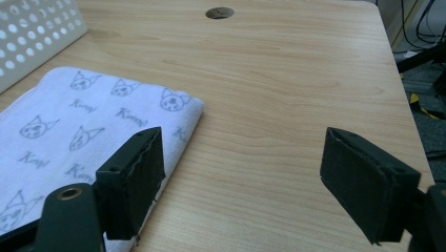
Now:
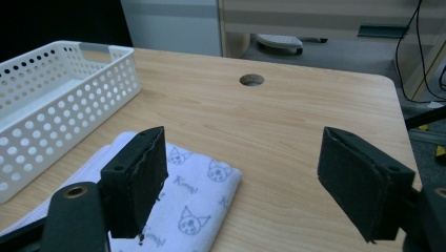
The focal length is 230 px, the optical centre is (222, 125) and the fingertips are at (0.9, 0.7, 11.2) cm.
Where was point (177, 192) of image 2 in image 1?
[120, 126]
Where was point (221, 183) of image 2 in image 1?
[176, 112]
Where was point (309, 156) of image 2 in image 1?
[284, 84]
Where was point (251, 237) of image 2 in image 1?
[216, 172]
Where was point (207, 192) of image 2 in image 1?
[159, 123]
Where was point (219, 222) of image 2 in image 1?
[174, 156]
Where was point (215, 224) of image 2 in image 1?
[168, 158]
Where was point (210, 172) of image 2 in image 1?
[163, 102]
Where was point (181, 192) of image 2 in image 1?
[126, 126]
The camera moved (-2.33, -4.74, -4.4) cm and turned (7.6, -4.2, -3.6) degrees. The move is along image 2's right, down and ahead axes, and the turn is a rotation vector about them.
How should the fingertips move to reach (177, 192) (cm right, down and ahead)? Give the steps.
Same point in image 1: (120, 126)
Lens distortion: small
Corrected for the turn = (120, 126) rotated by (-7.6, 4.2, 3.6) degrees = (138, 150)
Disparity in y = 150 - 192 = -42 px
Pixels from centre = 150 - 125 = 25 px
Depth = (focal length * move down - pixels from centre * move ahead) / disparity = (230 * (-4.74) - 25 * (-4.4)) / (-42) = (-1090.2 - (-110)) / (-42) = -980.2 / (-42) = 23.3 cm
Right of the camera = (x - centre x) * depth / focal length = (177 - 222) * 23.3 / 230 = -4.6 cm
Down from the camera = (y - centre y) * depth / focal length = (192 - 125) * 23.3 / 230 = 6.8 cm
From the fingertips = (right, down, depth) - fingertips = (-4.6, 6.8, 23.3) - (0.9, 0.7, 11.2) = (-5.5, 6.1, 12.1) cm
Between the fingers? no
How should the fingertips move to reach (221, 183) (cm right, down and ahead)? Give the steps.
Same point in image 1: (176, 112)
Lens distortion: small
Corrected for the turn = (176, 112) rotated by (-7.6, 4.2, 3.6) degrees = (193, 140)
Disparity in y = 140 - 183 = -43 px
Pixels from centre = 140 - 125 = 15 px
Depth = (focal length * move down - pixels from centre * move ahead) / disparity = (230 * (-4.74) - 15 * (-4.4)) / (-43) = (-1090.2 - (-66)) / (-43) = -1024.2 / (-43) = 23.8 cm
Right of the camera = (x - centre x) * depth / focal length = (221 - 222) * 23.8 / 230 = -0.1 cm
Down from the camera = (y - centre y) * depth / focal length = (183 - 125) * 23.8 / 230 = 6.0 cm
From the fingertips = (right, down, depth) - fingertips = (-0.1, 6.0, 23.8) - (0.9, 0.7, 11.2) = (-1.0, 5.3, 12.6) cm
Between the fingers? no
